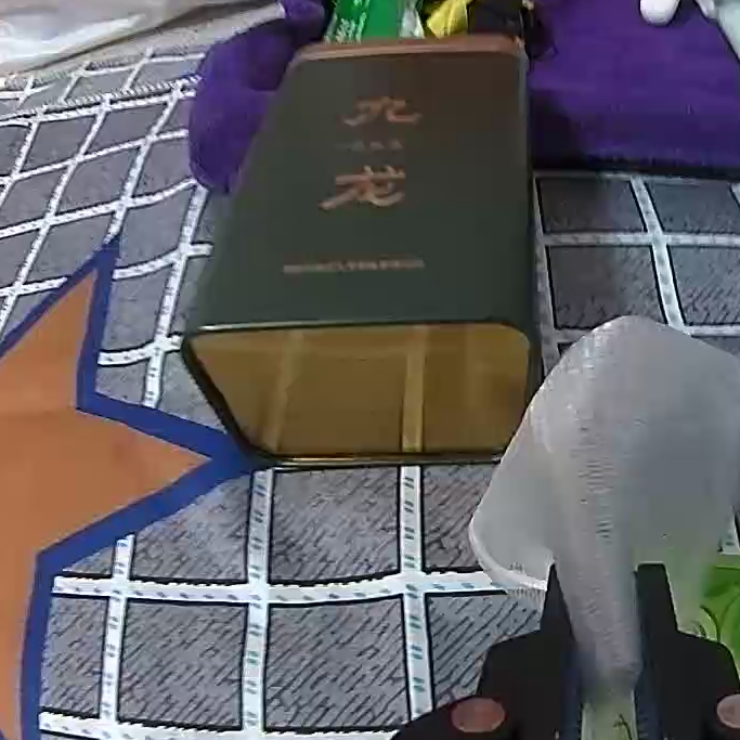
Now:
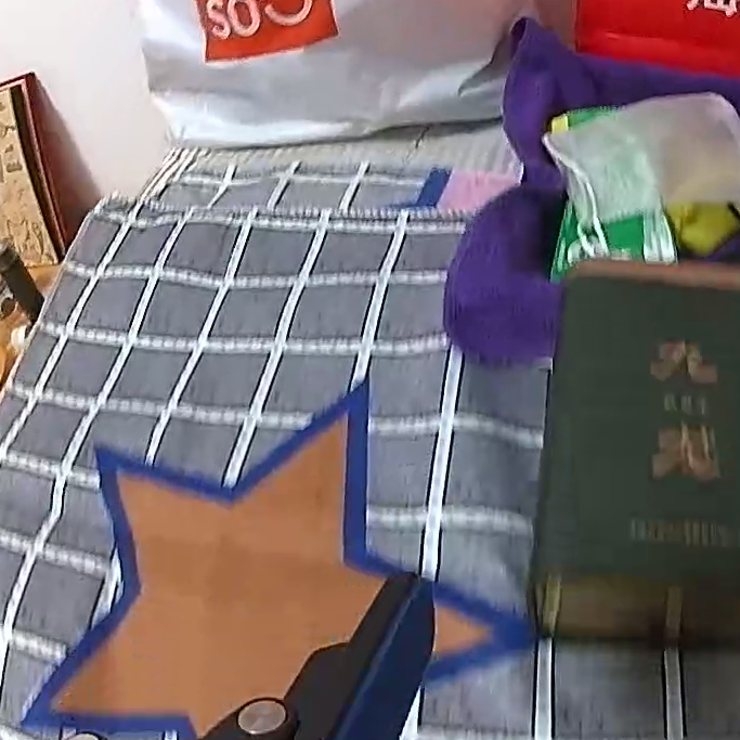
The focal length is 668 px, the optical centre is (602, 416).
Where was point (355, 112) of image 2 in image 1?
[142, 0]
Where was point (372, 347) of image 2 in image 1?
[129, 203]
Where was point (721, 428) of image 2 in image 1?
[413, 162]
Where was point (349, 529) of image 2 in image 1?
[83, 375]
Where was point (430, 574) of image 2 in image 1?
[152, 405]
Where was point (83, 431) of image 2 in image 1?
out of view
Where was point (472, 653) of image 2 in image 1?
[188, 489]
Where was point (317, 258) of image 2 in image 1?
[95, 137]
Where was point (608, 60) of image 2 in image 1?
out of view
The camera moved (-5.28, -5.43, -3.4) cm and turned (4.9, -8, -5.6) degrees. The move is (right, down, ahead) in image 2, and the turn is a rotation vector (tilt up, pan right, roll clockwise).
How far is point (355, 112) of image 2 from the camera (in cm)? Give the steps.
In image 1: (142, 0)
Lens distortion: too large to triangulate
Depth by eye ~ 33.0 cm
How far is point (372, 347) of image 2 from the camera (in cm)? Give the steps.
In image 1: (129, 203)
Lens distortion: too large to triangulate
Depth by eye ~ 27.5 cm
